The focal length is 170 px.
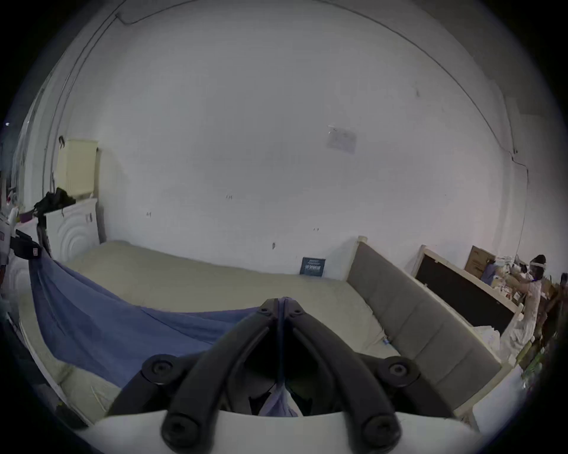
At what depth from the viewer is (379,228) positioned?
1204 millimetres

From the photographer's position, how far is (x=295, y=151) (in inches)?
39.56

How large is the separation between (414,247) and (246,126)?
5.739 feet

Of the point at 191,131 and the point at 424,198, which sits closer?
the point at 191,131

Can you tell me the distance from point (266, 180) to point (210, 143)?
44.9cm

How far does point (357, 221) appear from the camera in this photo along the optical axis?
1.169 m

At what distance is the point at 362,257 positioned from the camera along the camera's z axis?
105.3cm

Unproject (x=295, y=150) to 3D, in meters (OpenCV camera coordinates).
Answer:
(0.075, -0.489, 1.004)

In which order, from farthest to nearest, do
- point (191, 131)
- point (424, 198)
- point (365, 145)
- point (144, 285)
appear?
point (424, 198)
point (365, 145)
point (191, 131)
point (144, 285)

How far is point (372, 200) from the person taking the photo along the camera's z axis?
1.137 m

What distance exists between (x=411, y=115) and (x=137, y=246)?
2.590 meters

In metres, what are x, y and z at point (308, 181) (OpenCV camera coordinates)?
(0.159, -0.297, 1.065)

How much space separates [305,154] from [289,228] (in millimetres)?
499

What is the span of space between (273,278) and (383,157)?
119.3 cm

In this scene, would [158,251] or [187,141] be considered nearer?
[187,141]

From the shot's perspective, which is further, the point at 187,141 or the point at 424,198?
the point at 424,198

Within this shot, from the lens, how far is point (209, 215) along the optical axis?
1.061m

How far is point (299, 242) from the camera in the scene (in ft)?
3.838

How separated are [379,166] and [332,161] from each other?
1.292 feet

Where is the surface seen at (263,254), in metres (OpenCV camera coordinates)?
(-0.147, 0.194, 1.169)

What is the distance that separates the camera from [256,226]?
111.1 centimetres

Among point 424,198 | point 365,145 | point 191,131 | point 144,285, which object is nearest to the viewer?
point 144,285

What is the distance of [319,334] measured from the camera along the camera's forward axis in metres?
0.068
